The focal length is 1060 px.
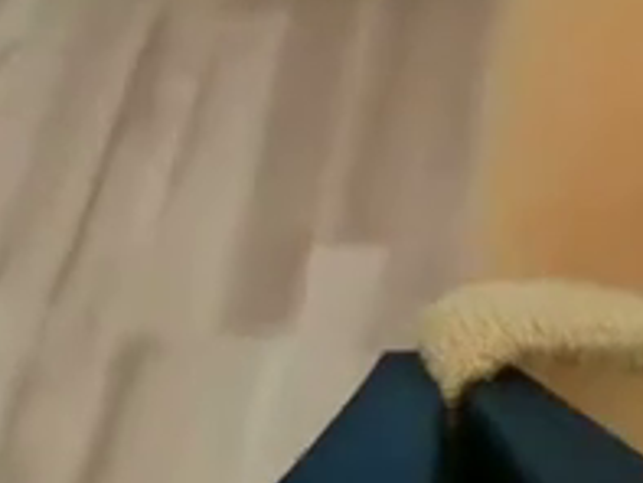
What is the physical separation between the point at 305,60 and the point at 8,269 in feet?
0.663

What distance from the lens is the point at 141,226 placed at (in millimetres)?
559

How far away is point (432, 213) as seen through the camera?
0.527 m

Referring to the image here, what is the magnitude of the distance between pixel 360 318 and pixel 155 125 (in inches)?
7.19

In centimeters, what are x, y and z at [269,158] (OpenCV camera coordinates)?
(-2.8, -4.5, 56.9)

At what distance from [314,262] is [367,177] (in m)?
0.056

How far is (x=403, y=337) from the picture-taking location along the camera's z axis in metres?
0.490

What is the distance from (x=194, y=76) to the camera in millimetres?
618

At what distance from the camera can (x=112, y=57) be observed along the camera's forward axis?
64.2cm

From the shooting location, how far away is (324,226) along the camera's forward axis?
1.754 ft

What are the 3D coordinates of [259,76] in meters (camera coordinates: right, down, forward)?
(-0.036, -0.095, 0.606)

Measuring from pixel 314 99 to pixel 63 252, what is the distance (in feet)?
0.525

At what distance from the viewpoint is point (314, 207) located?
1.782 feet

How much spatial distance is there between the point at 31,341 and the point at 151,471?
10.4 centimetres

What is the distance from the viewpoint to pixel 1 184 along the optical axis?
59.8cm

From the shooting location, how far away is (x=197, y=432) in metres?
0.483

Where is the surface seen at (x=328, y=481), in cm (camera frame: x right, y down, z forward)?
(0.0, 1.7, 7.5)

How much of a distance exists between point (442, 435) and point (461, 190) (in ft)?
1.479
